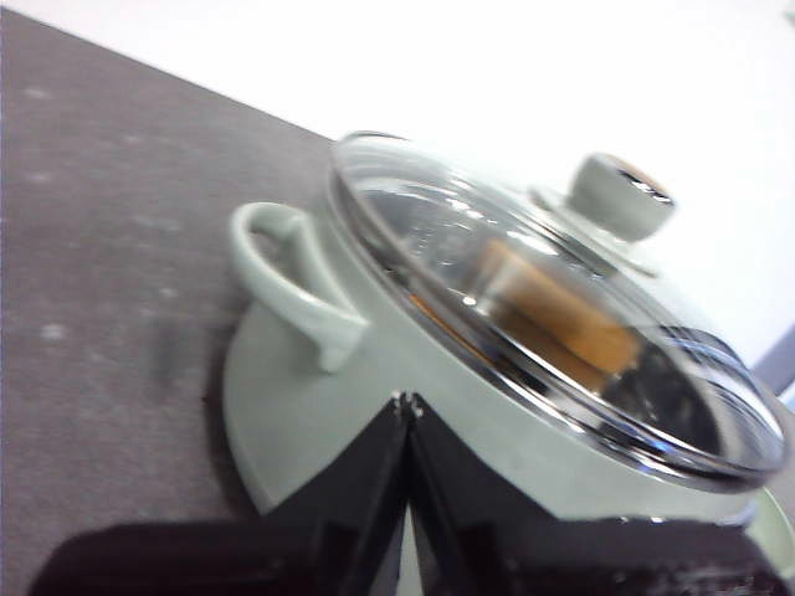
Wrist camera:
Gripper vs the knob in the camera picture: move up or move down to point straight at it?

up

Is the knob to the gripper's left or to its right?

right

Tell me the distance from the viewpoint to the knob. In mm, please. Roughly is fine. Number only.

236

